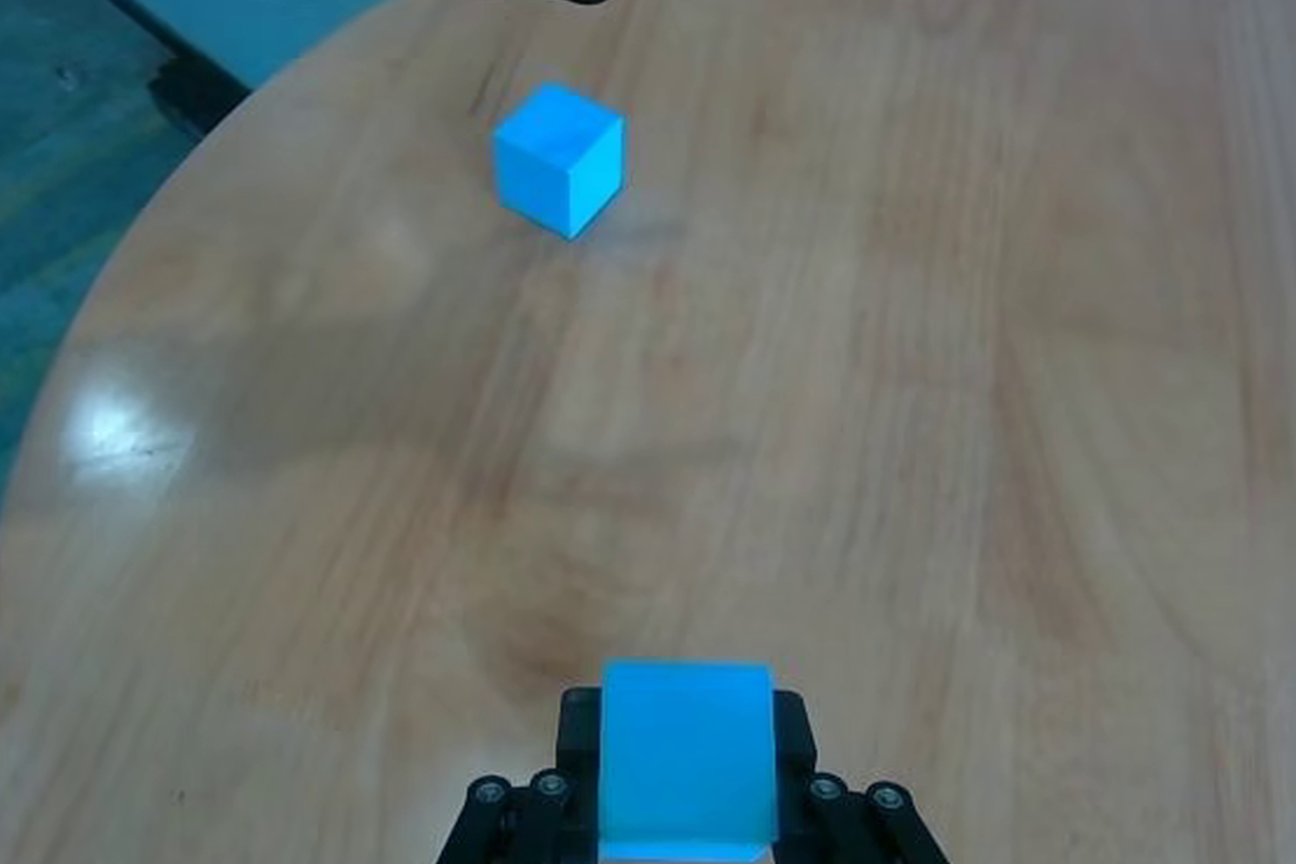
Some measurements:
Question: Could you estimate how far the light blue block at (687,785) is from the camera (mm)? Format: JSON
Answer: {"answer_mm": 146}

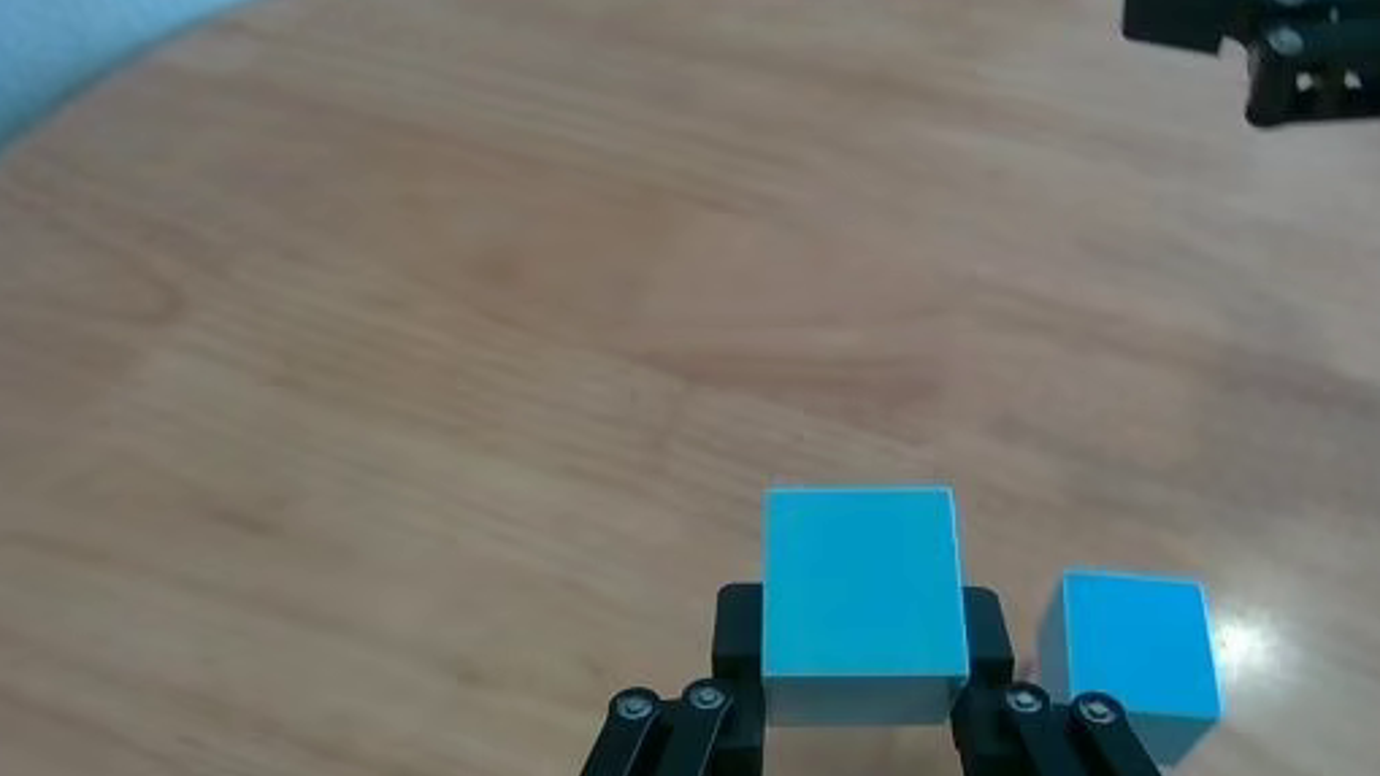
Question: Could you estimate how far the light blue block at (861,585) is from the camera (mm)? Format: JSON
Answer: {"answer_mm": 158}

